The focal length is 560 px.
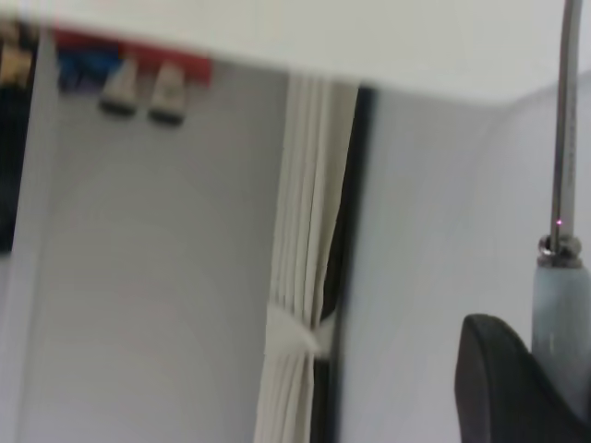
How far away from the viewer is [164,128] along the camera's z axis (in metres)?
1.453

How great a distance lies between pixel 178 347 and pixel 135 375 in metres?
0.122

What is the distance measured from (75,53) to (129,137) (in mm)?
226

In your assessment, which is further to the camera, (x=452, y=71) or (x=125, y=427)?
(x=125, y=427)

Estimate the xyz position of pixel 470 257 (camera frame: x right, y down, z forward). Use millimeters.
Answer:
(219, 39, 737)

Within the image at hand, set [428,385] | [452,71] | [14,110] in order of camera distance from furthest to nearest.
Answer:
1. [14,110]
2. [428,385]
3. [452,71]

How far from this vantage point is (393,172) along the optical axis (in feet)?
3.407

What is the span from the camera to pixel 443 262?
31.79 inches

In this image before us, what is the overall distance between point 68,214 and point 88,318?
0.263 metres

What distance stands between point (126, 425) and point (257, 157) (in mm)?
751

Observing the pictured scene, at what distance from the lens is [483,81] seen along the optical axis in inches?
23.01

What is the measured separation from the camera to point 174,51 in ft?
4.563

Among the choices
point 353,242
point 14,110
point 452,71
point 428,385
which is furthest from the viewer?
point 14,110

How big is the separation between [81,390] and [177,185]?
1.830 feet

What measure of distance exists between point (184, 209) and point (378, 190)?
57.0 centimetres

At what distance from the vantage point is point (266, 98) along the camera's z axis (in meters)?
1.497

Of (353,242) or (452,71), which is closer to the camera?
(452,71)

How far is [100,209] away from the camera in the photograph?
4.674 ft

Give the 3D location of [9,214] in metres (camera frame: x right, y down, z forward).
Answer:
(-0.712, -0.034, 1.392)

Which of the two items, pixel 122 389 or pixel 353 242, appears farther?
pixel 122 389

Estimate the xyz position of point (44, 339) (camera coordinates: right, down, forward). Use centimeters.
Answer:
(-62.4, 27.0, 138.7)

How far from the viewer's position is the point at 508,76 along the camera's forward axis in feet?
1.842

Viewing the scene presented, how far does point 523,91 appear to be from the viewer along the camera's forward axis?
1.986ft
